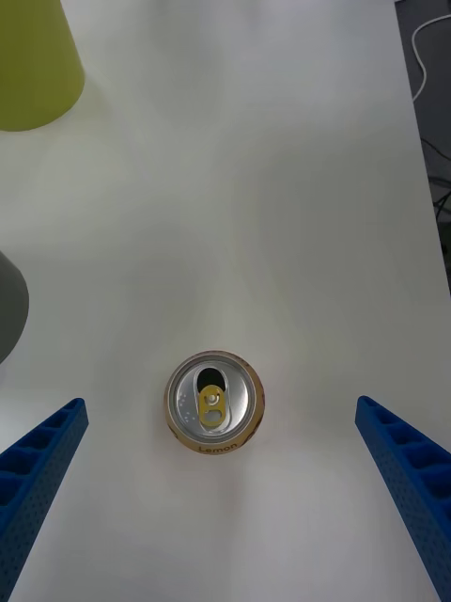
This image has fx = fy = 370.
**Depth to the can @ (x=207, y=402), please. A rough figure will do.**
225 millimeters

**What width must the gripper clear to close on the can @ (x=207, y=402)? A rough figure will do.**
62 millimeters

